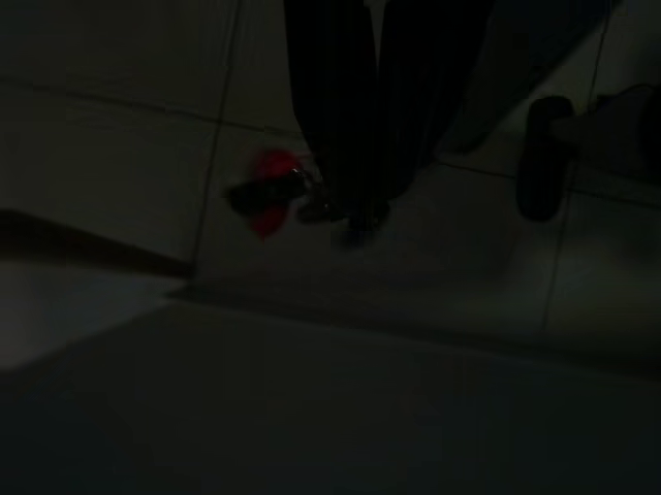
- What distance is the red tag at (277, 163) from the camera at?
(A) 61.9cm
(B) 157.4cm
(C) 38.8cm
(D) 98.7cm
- (A)
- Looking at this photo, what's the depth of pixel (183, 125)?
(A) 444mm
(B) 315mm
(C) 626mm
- (C)
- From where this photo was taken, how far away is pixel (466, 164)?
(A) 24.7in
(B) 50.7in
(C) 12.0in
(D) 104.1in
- (A)
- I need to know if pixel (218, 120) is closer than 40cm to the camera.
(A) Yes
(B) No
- (B)
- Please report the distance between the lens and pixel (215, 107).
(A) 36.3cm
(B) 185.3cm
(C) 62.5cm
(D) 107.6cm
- (C)
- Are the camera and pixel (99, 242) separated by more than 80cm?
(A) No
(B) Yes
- (A)
